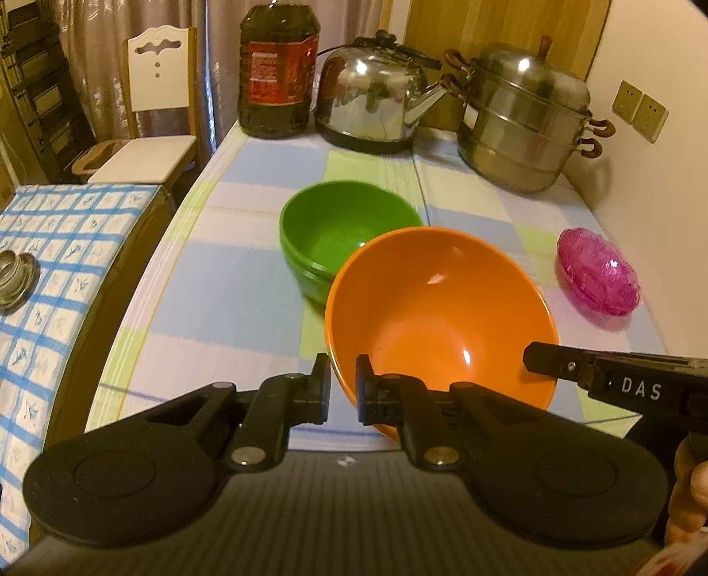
> The orange bowl stand green bowls at (345, 231) or the oil bottle at (279, 71), farther from camera?
Options: the orange bowl stand green bowls | the oil bottle
the oil bottle
> What's the camera's distance to the stacked steel steamer pot at (522, 120)?
Options: 19.8 in | 13.9 in | 6.8 in | 9.7 in
19.8 in
> Depth ordering question: the steel kettle at (376, 98) in front of the table at (230, 284) relative to the camera?
Options: Yes | No
No
> Depth to the surface at (551, 327), please.
Options: 3.4 in | 1.6 in | 7.2 in
7.2 in
> How much distance lies between the oil bottle at (279, 71) and the steel kettle at (376, 98), point to point?
Options: 7.5 in | 31.3 in | 15.3 in | 3.7 in
7.5 in
